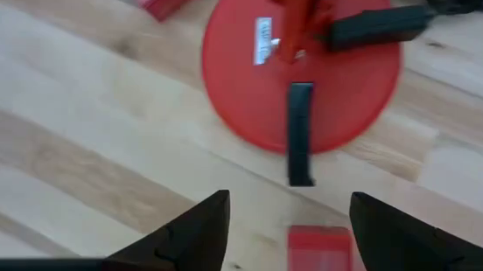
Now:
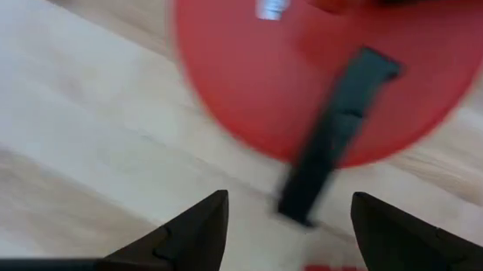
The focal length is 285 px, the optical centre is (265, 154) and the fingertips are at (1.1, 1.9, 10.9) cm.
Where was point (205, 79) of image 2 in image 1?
[221, 101]
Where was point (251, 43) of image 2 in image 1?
[249, 79]
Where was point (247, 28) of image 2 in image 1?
[246, 71]
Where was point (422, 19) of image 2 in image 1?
[352, 60]
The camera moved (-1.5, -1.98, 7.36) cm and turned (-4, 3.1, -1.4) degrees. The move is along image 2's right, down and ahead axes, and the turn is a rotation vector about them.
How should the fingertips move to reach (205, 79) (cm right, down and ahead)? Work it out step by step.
Match in image 1: (221, 101)
Lens distortion: small
Corrected for the turn = (221, 101) rotated by (4, -3.1, 1.4) degrees = (206, 78)
Shift in x = 206 - 205 = 1 px, too small to triangulate
Estimated depth ~ 12.6 cm
Right of the camera = (x - centre x) * depth / focal length = (205 - 265) * 12.6 / 285 = -2.7 cm
Down from the camera = (y - centre y) * depth / focal length = (79 - 154) * 12.6 / 285 = -3.3 cm
Offset = (right, down, depth) - fingertips = (-2.7, -3.3, 12.6) - (1.1, 1.9, 10.9) = (-3.8, -5.2, 1.7) cm
Would the fingertips close on that exact spot? no
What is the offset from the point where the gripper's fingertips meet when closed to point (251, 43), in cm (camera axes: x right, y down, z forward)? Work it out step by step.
Match in image 1: (249, 79)
Lens distortion: small
Corrected for the turn = (249, 79) rotated by (4, -3.1, 1.4) degrees = (235, 56)
Shift in x = 235 - 251 = -16 px
Pixels from centre = 235 - 265 = -30 px
Depth = (focal length * move right - pixels from centre * move ahead) / shift = (285 * (-1.5) - (-30) * 7.36) / (-16) = (-427.5 - (-220.8)) / (-16) = -206.7 / (-16) = 12.9 cm
Right of the camera = (x - centre x) * depth / focal length = (251 - 265) * 12.9 / 285 = -0.6 cm
Down from the camera = (y - centre y) * depth / focal length = (43 - 154) * 12.9 / 285 = -5.0 cm
Offset = (right, down, depth) - fingertips = (-0.6, -5.0, 12.9) - (1.1, 1.9, 10.9) = (-1.7, -6.9, 2.0) cm
Would the fingertips close on that exact spot? no
